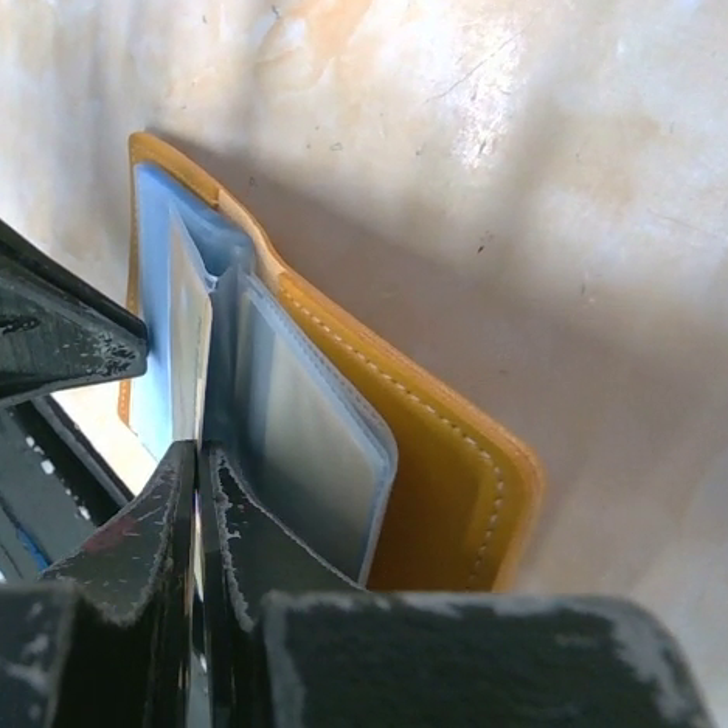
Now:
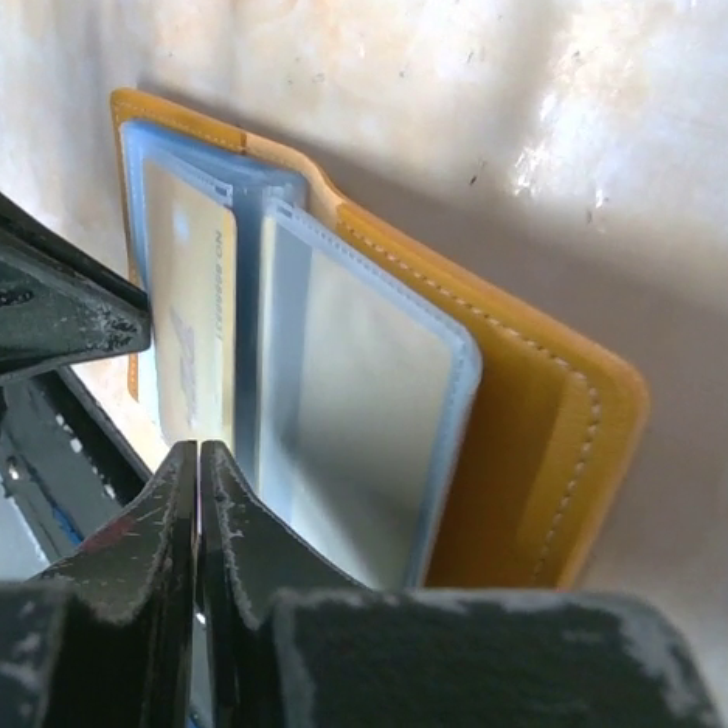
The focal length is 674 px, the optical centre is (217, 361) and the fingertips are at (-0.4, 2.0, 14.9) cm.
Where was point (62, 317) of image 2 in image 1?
[64, 344]
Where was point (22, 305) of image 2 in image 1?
[27, 332]
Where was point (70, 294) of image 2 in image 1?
[74, 322]
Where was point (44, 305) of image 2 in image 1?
[48, 332]
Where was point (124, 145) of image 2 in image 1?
[136, 185]
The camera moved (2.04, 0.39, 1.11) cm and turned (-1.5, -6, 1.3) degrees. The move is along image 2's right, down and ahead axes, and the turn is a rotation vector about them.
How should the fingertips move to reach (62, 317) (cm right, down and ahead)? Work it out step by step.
Same point in image 1: (64, 344)
Lens distortion: small
Corrected for the turn = (64, 344) rotated by (1.5, 6, -1.3) degrees = (136, 329)
Shift in x = 136 - 62 = 74 px
Pixels from centre = 136 - 217 = -81 px
Depth = (focal length * move right - pixels from centre * move ahead) / shift = (674 * 2.04 - (-81) * 1.11) / 74 = (1374.96 - (-89.91)) / 74 = 1464.87 / 74 = 19.8 cm
Right of the camera = (x - centre x) * depth / focal length = (62 - 217) * 19.8 / 674 = -4.6 cm
Down from the camera = (y - centre y) * depth / focal length = (317 - 361) * 19.8 / 674 = -1.3 cm
Offset = (right, down, depth) - fingertips = (-4.6, -1.3, 19.8) - (-0.4, 2.0, 14.9) = (-4.2, -3.3, 4.9) cm
Between the fingers? no
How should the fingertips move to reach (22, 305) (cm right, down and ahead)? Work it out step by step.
Same point in image 1: (27, 332)
Lens distortion: small
Corrected for the turn = (27, 332) rotated by (1.5, 6, -1.3) degrees = (100, 319)
Shift in x = 100 - 22 = 78 px
Pixels from centre = 100 - 217 = -117 px
Depth = (focal length * move right - pixels from centre * move ahead) / shift = (674 * 2.04 - (-117) * 1.11) / 78 = (1374.96 - (-129.87)) / 78 = 1504.83 / 78 = 19.3 cm
Right of the camera = (x - centre x) * depth / focal length = (22 - 217) * 19.3 / 674 = -5.6 cm
Down from the camera = (y - centre y) * depth / focal length = (305 - 361) * 19.3 / 674 = -1.6 cm
Offset = (right, down, depth) - fingertips = (-5.6, -1.6, 19.3) - (-0.4, 2.0, 14.9) = (-5.2, -3.6, 4.4) cm
Between the fingers? no
